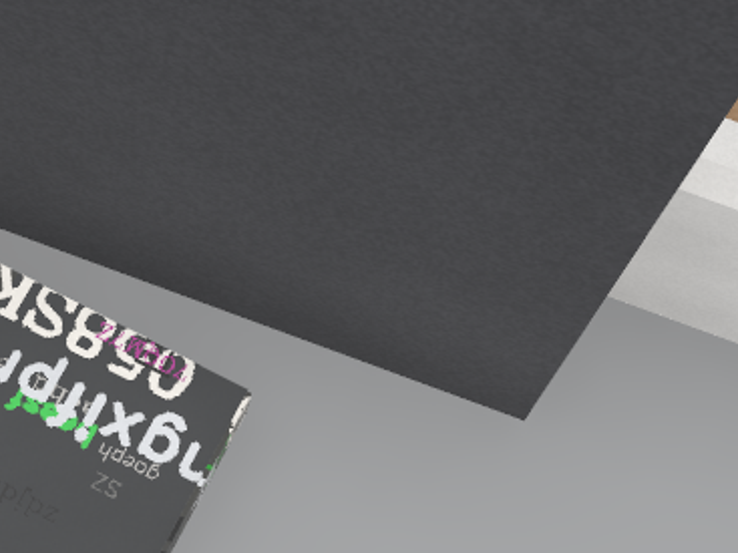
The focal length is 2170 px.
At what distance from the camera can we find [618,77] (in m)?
0.331

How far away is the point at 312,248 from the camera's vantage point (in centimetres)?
42.4

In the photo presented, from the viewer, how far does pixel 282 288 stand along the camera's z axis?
44.7cm

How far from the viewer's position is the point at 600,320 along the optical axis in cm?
48.0

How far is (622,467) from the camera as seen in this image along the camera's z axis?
1.536 ft

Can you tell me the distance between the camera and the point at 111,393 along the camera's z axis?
0.444 meters

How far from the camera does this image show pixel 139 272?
0.465m

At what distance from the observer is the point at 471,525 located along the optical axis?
18.06 inches

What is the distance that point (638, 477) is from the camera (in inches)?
18.42
